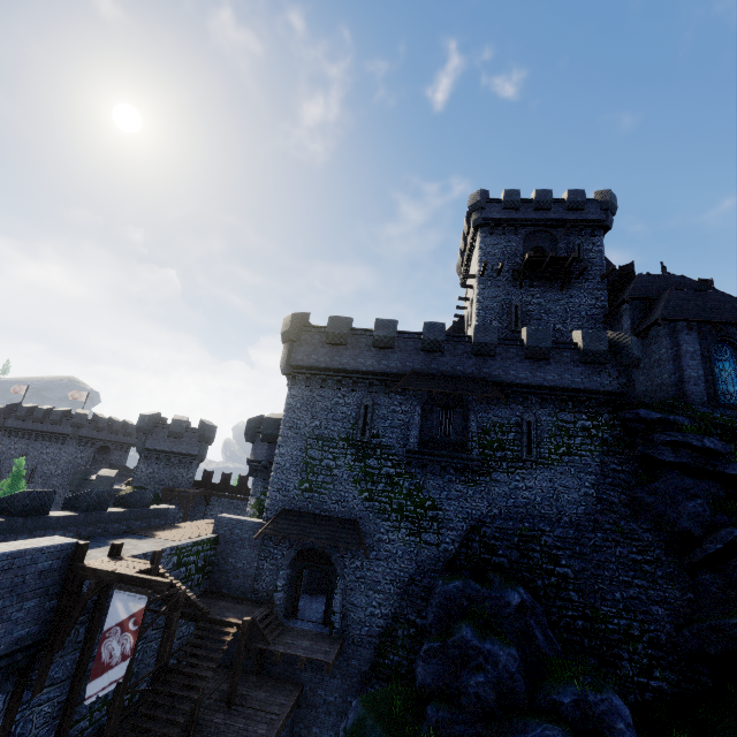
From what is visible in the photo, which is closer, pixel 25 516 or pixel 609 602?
pixel 25 516

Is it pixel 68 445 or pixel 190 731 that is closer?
pixel 190 731

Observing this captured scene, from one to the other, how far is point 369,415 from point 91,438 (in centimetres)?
4399

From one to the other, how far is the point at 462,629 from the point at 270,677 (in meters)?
10.5

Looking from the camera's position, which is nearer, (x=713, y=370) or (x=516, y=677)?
(x=516, y=677)

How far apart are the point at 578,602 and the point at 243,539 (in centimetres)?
1734

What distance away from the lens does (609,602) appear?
1725cm

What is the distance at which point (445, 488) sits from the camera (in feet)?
66.7

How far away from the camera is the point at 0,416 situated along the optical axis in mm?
54062

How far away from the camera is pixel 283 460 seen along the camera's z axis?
22.0m

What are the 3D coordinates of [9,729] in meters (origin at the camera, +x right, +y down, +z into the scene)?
(-10.20, 10.26, 10.48)

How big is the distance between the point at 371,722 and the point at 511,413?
50.4ft

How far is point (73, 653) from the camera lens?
12.3m

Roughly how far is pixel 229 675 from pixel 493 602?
1342 centimetres

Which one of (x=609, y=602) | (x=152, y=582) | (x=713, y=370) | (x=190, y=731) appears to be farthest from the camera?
(x=713, y=370)

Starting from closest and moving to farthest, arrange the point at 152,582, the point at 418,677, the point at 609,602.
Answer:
the point at 152,582
the point at 418,677
the point at 609,602

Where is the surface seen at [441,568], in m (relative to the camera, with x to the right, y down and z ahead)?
(3.81, 10.40, 19.19)

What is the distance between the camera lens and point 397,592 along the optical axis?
19094mm

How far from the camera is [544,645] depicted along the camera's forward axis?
16.0 meters

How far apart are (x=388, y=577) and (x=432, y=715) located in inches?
233

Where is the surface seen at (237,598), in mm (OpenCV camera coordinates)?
(-6944, 12206, 19578)

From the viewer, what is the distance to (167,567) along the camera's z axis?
16750mm

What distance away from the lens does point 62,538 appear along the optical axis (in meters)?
11.7
